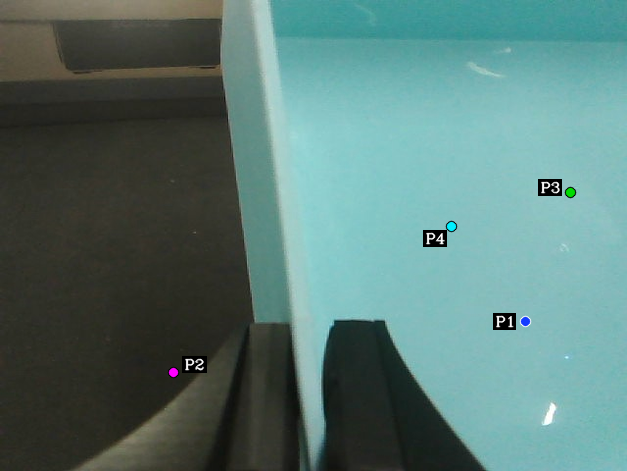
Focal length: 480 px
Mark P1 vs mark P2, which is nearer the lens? mark P1
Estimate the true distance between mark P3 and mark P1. around 73 mm
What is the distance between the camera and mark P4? around 225 mm
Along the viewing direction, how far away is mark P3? around 246 mm
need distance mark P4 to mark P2 around 395 mm
